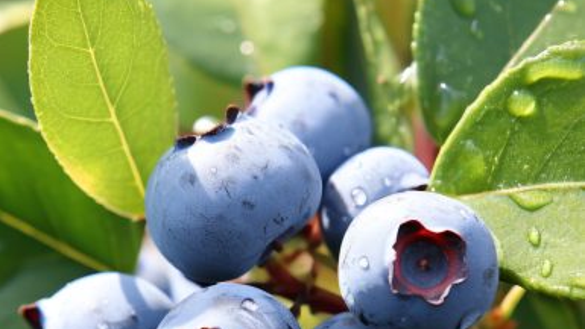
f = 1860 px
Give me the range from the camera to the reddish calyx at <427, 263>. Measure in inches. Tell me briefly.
Somewhere near 6.4 inches.
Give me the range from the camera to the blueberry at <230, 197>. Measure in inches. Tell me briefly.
Somewhere near 6.5 inches.
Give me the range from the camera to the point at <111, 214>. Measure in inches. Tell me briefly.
Somewhere near 7.6 inches.
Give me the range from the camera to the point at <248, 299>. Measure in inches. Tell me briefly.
Somewhere near 6.4 inches.
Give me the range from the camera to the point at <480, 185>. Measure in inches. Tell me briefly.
Somewhere near 6.8 inches.
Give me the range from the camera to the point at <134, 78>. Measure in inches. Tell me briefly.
Somewhere near 7.1 inches.
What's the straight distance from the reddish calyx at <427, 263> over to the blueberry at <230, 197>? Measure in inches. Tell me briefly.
About 0.7 inches apart.
